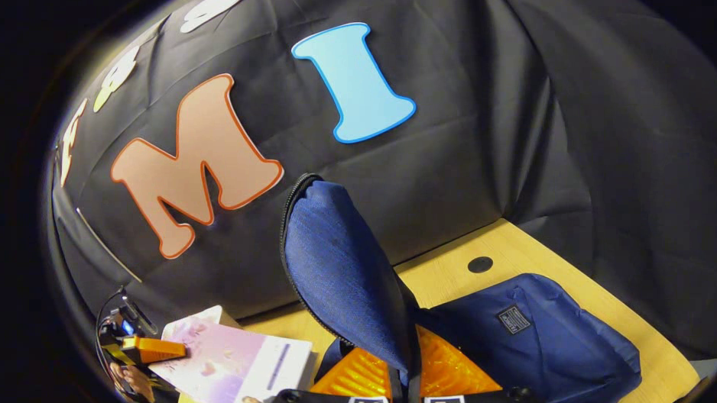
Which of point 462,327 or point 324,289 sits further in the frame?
point 462,327

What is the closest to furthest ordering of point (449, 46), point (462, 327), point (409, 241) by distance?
point (462, 327) < point (449, 46) < point (409, 241)

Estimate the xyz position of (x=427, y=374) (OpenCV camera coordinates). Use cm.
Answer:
(2.4, 7.8, 7.1)

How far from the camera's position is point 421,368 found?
7.5cm

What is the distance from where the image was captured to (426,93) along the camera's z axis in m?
0.379

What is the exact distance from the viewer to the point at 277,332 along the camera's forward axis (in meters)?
0.537

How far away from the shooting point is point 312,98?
1.208ft

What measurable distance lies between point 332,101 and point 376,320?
1.245ft

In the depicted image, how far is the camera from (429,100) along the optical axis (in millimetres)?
384

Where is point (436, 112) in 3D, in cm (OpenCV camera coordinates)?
(13.0, -18.5, 39.4)

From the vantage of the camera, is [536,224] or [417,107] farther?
[536,224]

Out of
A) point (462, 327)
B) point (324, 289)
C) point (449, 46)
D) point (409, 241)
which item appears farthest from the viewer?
point (409, 241)

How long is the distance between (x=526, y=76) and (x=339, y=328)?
0.591 meters

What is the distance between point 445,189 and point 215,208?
17.74 inches

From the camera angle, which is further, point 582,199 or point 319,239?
point 582,199

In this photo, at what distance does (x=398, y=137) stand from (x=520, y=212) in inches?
15.83

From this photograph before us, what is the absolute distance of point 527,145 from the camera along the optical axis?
440 mm

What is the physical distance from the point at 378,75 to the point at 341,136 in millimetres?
134

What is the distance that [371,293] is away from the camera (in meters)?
0.088

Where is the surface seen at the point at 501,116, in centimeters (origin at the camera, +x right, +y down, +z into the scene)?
(27.8, -21.0, 40.9)

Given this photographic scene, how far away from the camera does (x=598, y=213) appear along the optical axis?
381 mm

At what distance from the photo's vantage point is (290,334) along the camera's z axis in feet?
1.675

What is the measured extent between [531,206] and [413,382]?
0.631 metres
